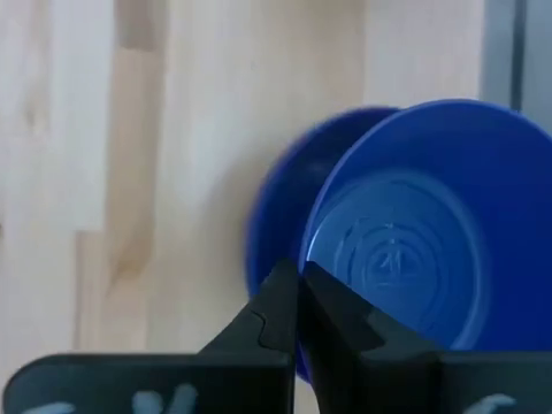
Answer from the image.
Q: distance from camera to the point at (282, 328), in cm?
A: 6.7 cm from the camera.
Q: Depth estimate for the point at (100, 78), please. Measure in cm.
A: Around 28.8 cm.
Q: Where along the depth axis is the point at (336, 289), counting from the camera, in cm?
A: Its depth is about 8.5 cm.
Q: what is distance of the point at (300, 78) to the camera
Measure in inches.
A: The point at (300, 78) sits about 14.0 in away.
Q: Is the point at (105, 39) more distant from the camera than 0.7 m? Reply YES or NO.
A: NO.
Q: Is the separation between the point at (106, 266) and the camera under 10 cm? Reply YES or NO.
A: NO.
